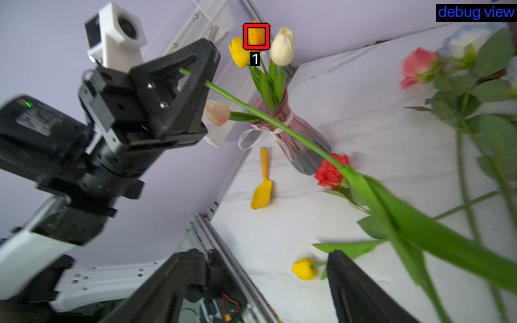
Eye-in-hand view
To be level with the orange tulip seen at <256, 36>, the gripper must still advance 12 in.
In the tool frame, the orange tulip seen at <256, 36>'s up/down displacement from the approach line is 5 in up.
